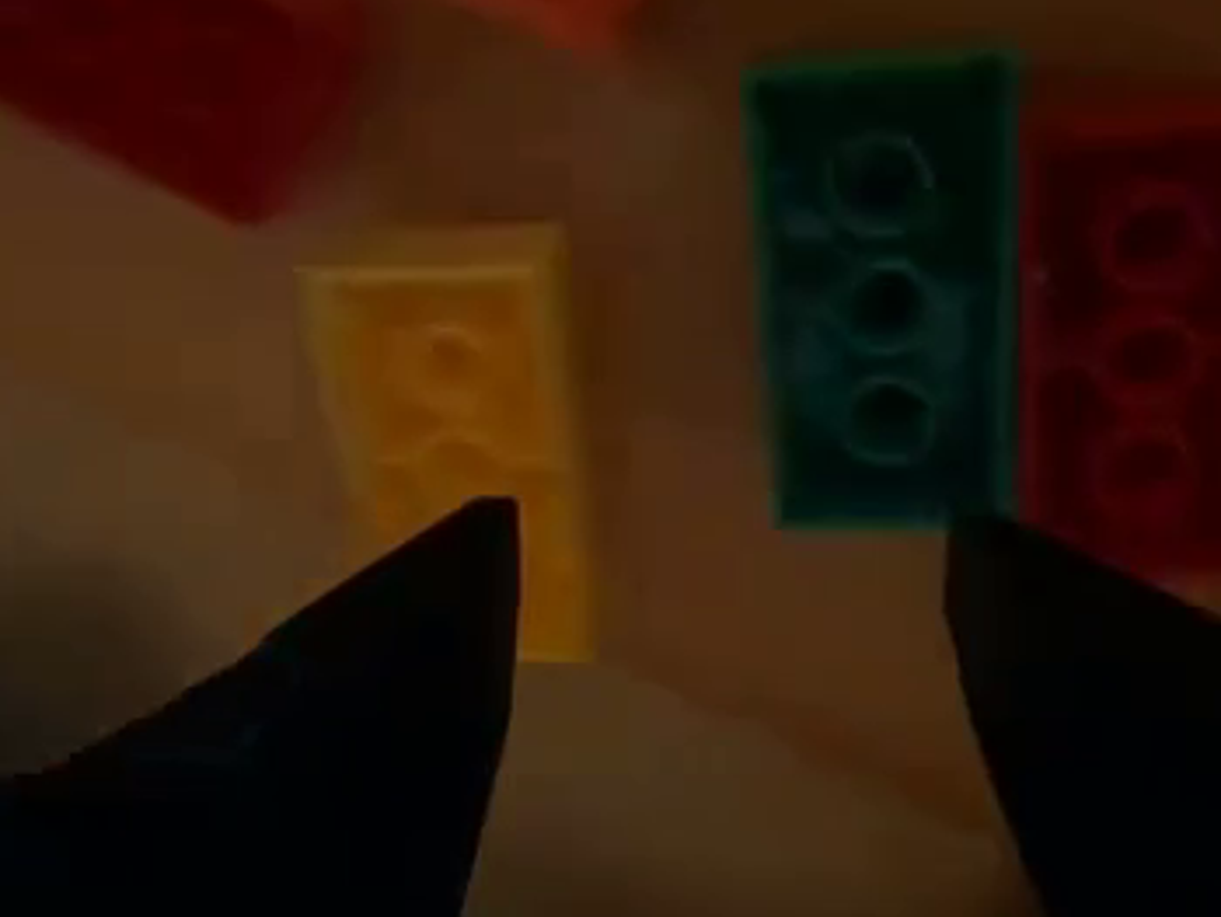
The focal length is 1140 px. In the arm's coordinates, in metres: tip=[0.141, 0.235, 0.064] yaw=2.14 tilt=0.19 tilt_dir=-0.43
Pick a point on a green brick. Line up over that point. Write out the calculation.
Green brick: at (887, 127)
Spot straight below the gripper: (778, 331)
Offset right in the picture ≈ 0.011 m
Offset up in the picture ≈ 0.029 m
Picture right, in the arm's axes = (cos(yaw), sin(yaw)) = (cos(2.14), sin(2.14)) = (-0.539, 0.842)
Picture up, in the arm's axes = (-sin(yaw), cos(yaw)) = (-0.842, -0.539)
Move = offset right × picture right + offset up × picture up = 0.011 × (-0.539, 0.842) + 0.029 × (-0.842, -0.539) = (-0.030, -0.006) m
New position = tip + move = (0.141, 0.235) + (-0.030, -0.006) = (0.111, 0.229) m
Distance to move = √((-0.030)² + (-0.006)²) = 0.031 m
Already lined up (within 0.02 m)? 0.031 ≥ 0.02, so no
